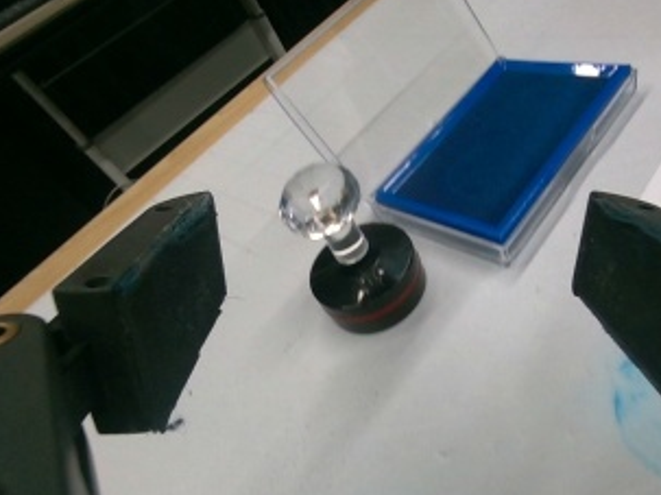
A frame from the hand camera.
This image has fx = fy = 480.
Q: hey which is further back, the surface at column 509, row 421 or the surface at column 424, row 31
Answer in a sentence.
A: The surface at column 424, row 31 lies farther out.
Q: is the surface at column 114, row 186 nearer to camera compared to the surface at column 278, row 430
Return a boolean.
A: false
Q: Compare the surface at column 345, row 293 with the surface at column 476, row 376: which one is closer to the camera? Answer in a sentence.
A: The closer one is the surface at column 476, row 376.
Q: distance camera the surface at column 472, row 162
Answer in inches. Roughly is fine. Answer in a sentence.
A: It's roughly 10in from the lens.
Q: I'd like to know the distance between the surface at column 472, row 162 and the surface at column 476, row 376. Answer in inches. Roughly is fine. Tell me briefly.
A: Somewhere around 5in.
